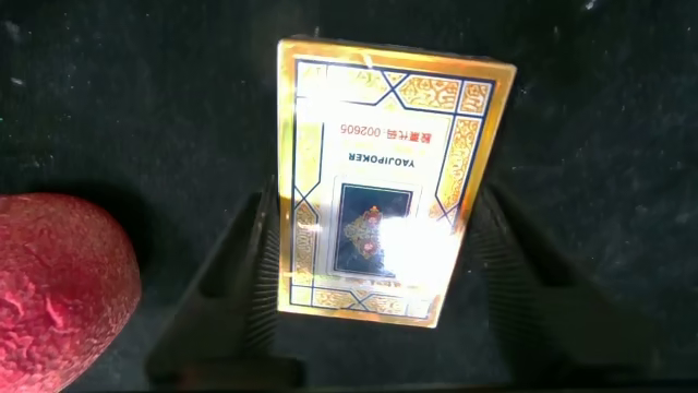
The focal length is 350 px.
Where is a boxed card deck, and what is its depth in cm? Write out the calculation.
Position in the image: (376, 180)
Edge pixels: (278, 172), (477, 194)
Apparent size = √((477 − 278)² + (194 − 172)²) = 200 px
True size ≈ 6.2 cm
Depth = focal length × true size / apparent size = 350 × 6.2 / 200 = 10.8 cm
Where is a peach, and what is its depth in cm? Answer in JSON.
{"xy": [60, 289], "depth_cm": 10.1}
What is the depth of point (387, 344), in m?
0.165
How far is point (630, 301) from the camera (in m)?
0.143
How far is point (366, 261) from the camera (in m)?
0.122
